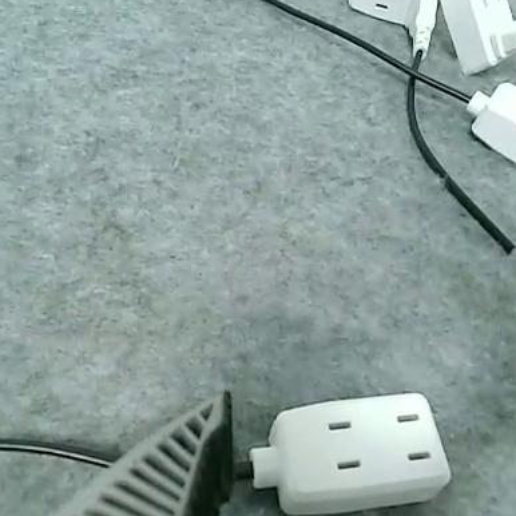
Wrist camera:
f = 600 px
Hooking the white plug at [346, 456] and towing it leftward across the picture would take it which way, away from the centre or toward the centre?
A: toward the centre B: away from the centre
A
I want a half-size crop that excludes the white plug. Which half do I discard, left or right?
A: left B: right
B
